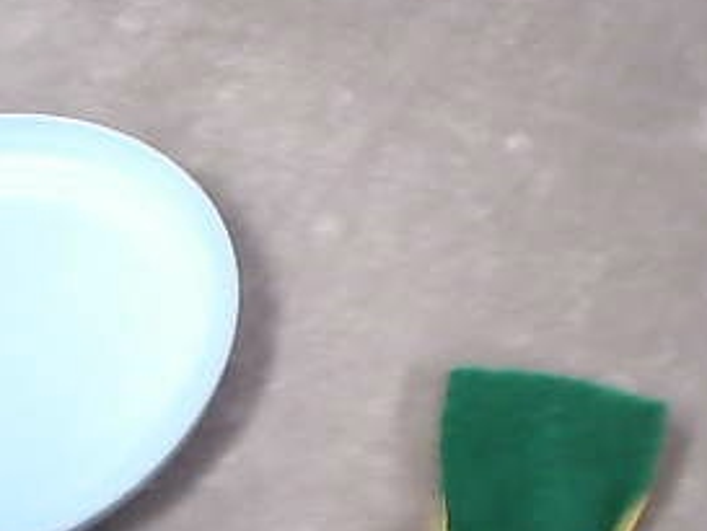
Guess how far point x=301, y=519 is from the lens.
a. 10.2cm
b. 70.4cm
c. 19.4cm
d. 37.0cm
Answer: d. 37.0cm
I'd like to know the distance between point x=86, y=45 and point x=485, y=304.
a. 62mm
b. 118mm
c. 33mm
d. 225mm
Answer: d. 225mm
